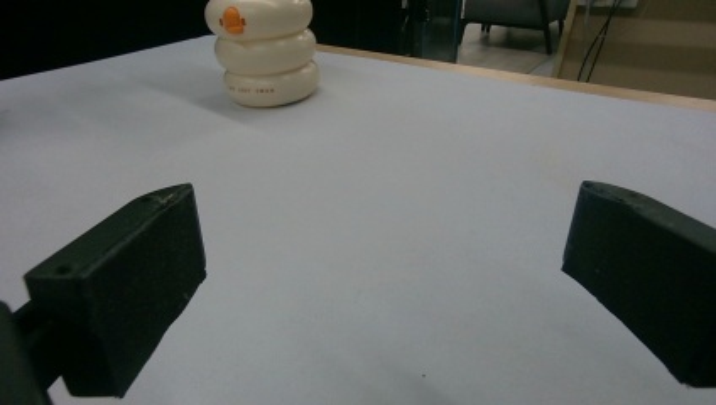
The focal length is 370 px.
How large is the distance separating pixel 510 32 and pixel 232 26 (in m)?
3.971

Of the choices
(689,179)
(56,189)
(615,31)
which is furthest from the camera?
(615,31)

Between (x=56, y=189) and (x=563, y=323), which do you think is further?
(x=56, y=189)

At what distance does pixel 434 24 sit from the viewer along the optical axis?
1.725 metres

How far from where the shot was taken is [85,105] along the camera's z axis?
41.3 cm

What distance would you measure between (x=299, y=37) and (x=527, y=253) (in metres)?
0.289

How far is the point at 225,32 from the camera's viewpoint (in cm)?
33.4

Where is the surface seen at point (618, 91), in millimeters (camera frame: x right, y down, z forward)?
(287, -121, 400)

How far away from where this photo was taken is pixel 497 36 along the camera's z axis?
11.476 feet

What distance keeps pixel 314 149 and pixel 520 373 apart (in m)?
0.217

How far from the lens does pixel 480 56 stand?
2999 millimetres

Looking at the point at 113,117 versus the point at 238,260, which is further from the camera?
the point at 113,117

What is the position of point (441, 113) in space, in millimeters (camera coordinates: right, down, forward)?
(79, -83, 344)

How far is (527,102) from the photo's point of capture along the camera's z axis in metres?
0.357

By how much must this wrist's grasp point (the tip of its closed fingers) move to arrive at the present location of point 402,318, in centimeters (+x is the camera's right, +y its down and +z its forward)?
(1.1, 4.5, 5.1)

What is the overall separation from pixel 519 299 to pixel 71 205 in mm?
286

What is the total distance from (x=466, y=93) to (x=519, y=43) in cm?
345.7

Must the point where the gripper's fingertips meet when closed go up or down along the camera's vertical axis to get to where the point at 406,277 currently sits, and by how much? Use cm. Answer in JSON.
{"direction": "down", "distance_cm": 3.1}

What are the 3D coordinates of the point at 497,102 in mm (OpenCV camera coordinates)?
(138, -99, 362)

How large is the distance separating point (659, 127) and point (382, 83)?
26.4cm

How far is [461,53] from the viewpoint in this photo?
10.203ft

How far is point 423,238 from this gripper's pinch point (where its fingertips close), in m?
0.098

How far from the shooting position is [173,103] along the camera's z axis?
40.5 cm

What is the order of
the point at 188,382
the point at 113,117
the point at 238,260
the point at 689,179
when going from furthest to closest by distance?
the point at 113,117, the point at 689,179, the point at 238,260, the point at 188,382

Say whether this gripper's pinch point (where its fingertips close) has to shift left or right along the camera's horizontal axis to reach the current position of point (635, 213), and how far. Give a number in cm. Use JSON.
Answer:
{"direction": "right", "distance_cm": 4.7}

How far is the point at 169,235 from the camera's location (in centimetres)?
7.4

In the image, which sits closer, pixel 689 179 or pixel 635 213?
pixel 635 213
